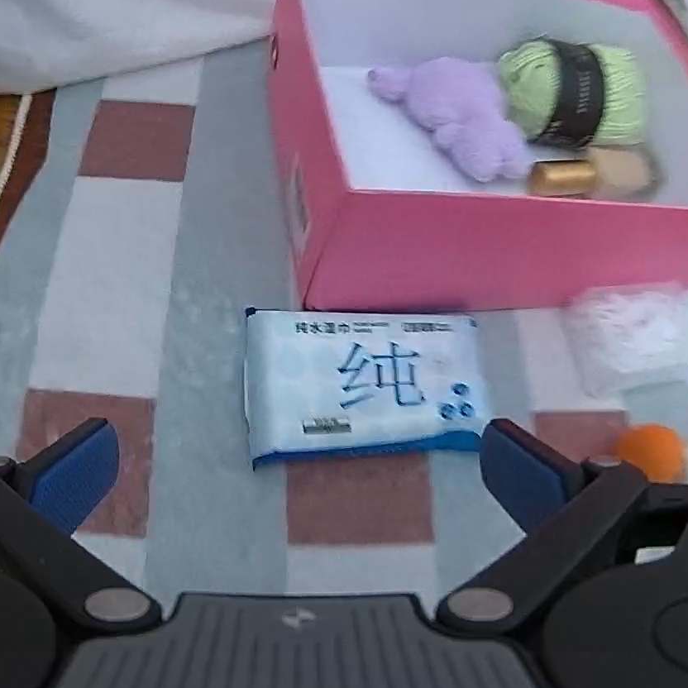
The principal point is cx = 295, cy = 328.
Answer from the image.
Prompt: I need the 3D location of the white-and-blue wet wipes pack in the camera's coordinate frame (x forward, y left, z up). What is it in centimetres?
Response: (28.9, -1.6, -4.7)

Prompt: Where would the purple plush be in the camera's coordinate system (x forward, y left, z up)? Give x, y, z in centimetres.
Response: (38.2, -10.4, 12.0)

